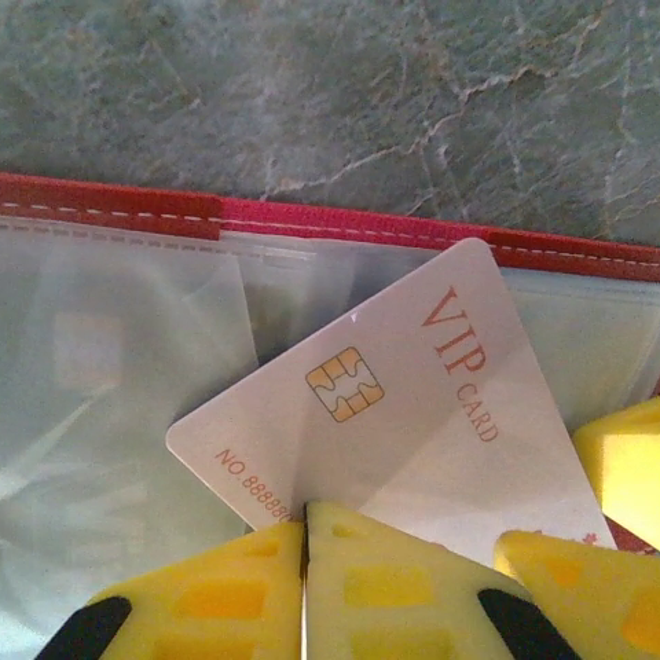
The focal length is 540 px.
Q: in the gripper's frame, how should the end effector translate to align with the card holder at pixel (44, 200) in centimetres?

Left by 3.3 cm; up by 5.7 cm

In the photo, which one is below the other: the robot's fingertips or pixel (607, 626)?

Pixel (607, 626)

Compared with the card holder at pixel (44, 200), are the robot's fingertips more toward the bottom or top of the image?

Bottom

